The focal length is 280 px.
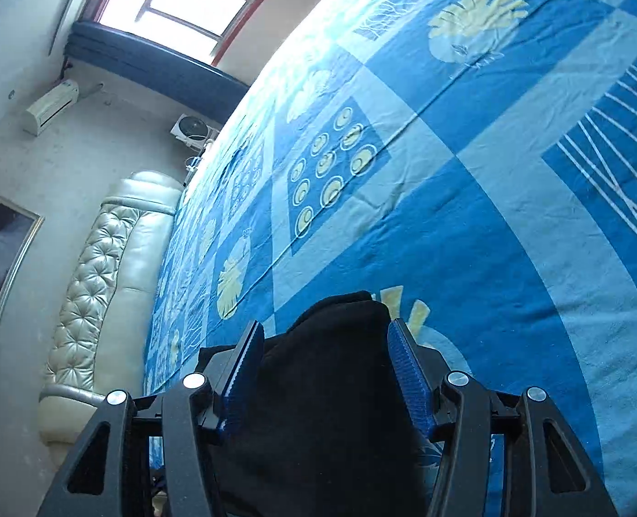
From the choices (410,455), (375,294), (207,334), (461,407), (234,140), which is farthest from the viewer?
(234,140)

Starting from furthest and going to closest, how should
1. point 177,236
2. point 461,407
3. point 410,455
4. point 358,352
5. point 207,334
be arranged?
point 177,236 → point 207,334 → point 358,352 → point 410,455 → point 461,407

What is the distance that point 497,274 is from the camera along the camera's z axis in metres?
0.120

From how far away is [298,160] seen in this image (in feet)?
1.224

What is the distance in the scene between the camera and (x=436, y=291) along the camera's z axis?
148mm

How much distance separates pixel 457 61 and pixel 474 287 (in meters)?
0.201

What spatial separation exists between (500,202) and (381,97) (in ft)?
0.636

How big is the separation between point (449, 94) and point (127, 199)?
6.281 feet

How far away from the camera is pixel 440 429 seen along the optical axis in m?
0.060

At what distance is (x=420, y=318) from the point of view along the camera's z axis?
15.1 centimetres

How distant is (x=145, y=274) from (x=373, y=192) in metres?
1.478

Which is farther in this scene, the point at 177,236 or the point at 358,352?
the point at 177,236

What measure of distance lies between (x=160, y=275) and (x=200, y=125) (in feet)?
6.096

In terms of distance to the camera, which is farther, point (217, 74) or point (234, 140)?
point (217, 74)

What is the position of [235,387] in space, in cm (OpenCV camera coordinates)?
(-2.7, 4.1, 8.1)

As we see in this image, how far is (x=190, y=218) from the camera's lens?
44.16 inches

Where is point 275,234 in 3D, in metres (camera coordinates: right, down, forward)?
(-0.054, -0.029, 0.348)

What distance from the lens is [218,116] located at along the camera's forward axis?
2606mm

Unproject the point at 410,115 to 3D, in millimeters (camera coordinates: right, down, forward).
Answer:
(79, -124, 211)

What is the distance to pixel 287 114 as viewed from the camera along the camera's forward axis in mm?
507

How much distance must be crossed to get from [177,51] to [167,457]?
3.251 meters

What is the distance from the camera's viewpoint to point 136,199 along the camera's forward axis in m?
1.531

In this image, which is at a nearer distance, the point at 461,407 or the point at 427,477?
the point at 461,407
